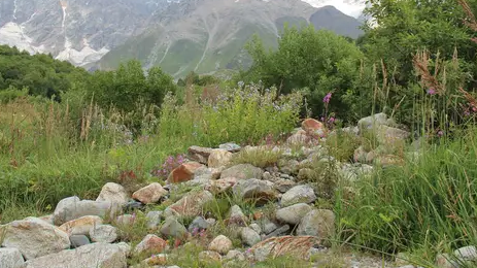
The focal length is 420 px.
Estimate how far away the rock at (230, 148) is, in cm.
611.7
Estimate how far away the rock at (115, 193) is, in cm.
444.1
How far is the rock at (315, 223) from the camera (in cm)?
328.7
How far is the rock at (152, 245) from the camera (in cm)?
312.7
